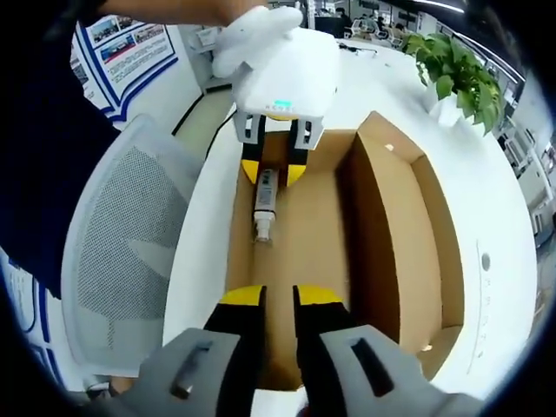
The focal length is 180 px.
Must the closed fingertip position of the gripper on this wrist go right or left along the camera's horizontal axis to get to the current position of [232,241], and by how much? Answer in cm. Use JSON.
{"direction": "left", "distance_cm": 5.5}

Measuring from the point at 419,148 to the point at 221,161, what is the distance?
0.363 meters

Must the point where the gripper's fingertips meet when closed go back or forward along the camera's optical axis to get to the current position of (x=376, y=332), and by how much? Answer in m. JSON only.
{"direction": "back", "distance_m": 0.075}

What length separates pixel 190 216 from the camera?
0.284 m

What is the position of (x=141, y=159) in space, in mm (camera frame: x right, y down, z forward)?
(-236, -79, 243)

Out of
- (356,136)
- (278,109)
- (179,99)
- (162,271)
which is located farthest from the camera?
(179,99)

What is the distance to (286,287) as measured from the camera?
0.215 m

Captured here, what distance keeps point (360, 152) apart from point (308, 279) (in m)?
0.179

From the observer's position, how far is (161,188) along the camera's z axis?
0.284 meters

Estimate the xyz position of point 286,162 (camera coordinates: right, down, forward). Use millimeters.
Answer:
(12, -63, 269)

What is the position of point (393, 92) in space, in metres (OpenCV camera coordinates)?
(0.389, -0.382, 0.442)

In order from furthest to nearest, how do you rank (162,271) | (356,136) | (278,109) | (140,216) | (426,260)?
(162,271)
(140,216)
(356,136)
(426,260)
(278,109)

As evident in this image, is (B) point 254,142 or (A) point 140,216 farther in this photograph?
(A) point 140,216

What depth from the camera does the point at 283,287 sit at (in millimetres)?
215

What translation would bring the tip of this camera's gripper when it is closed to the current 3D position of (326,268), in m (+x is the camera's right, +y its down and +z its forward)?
(0.051, 0.026, 0.094)

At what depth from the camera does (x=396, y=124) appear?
0.354m

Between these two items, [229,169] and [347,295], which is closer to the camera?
[347,295]

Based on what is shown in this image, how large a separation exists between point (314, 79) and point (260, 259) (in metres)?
0.213

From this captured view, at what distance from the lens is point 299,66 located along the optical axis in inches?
3.16

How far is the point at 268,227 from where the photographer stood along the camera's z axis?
0.237 metres

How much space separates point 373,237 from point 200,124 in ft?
6.472

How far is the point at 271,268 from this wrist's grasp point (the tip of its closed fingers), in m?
0.107

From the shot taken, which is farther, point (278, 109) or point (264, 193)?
point (264, 193)

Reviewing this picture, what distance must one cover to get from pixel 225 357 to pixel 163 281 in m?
0.311

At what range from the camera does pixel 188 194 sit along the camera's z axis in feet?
1.114

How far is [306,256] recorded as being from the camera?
23.2 cm

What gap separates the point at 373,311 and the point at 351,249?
91 millimetres
